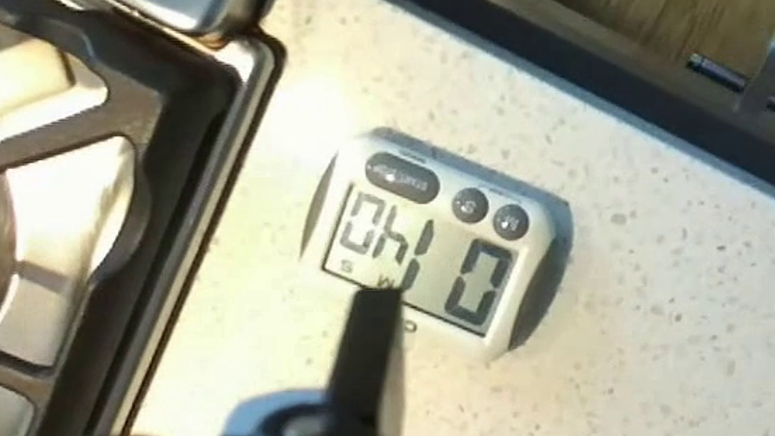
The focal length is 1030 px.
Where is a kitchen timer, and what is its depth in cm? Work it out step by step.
Pixel: (435, 246)
Opposite edges: (321, 180), (537, 284)
Span in the image = √((537 - 321)² + (284 - 180)²) = 240 px
Real span ≈ 8.1 cm
Distance = focal length × real span / span in the image = 1030 × 8.1 / 240 = 34.8 cm
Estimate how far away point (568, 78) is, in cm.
38.9
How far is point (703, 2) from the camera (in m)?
1.13
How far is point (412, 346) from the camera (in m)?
0.38
